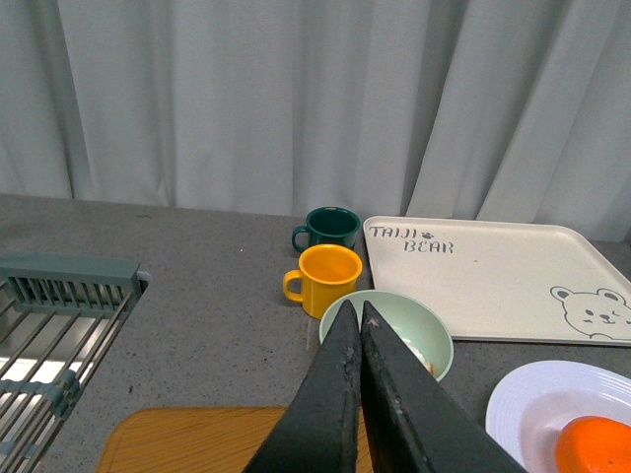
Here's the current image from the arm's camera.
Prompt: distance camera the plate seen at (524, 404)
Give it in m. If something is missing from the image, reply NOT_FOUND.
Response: 0.378m.

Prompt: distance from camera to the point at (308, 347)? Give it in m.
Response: 0.450m.

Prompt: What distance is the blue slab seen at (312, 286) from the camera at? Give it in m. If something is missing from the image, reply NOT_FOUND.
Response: NOT_FOUND

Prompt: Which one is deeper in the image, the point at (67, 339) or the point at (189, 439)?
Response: The point at (67, 339).

